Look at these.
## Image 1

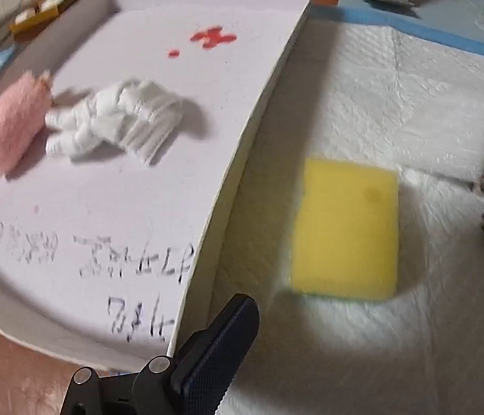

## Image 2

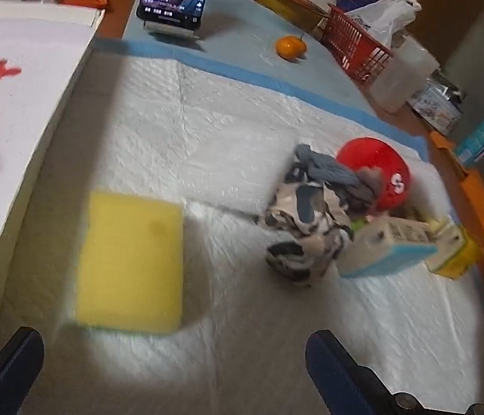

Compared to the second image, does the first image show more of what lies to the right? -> no
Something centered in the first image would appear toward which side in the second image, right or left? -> left
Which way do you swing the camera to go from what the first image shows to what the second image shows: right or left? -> right
